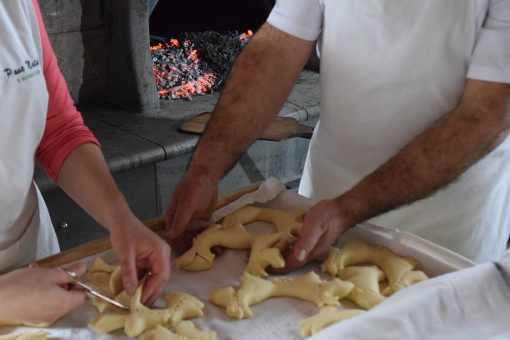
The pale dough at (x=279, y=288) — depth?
114 cm
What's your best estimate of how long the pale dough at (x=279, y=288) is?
19 cm
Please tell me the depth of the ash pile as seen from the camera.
232 cm
